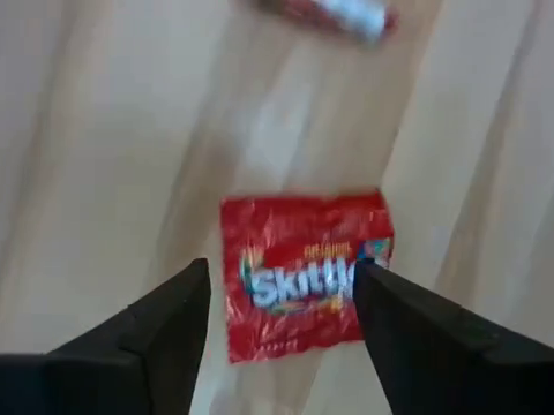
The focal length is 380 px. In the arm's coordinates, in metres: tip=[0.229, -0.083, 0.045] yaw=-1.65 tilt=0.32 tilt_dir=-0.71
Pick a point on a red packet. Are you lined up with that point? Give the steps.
Red packet: at (298, 238)
Spot straight below the gripper: (255, 249)
Offset right in the picture ~ 0.018 m
Offset up in the picture ~ 0.003 m
Picture right, in the arm's axes = (cos(yaw), sin(yaw)) = (cos(-1.65), sin(-1.65)) = (-0.079, -0.997)
Picture up, in the arm's axes = (-sin(yaw), cos(yaw)) = (0.997, -0.079)
Move = offset right * picture right + offset up * picture up = 0.018 * (-0.079, -0.997) + 0.003 * (0.997, -0.079) = (0.002, -0.018) m
New position = tip + move = (0.229, -0.083) + (0.002, -0.018) = (0.231, -0.101) m
Distance to move = sqrt(0.002**2 + (-0.018)**2) = 0.018 m
Lined up (within 0.02 m)? 0.018 < 0.02, so yes
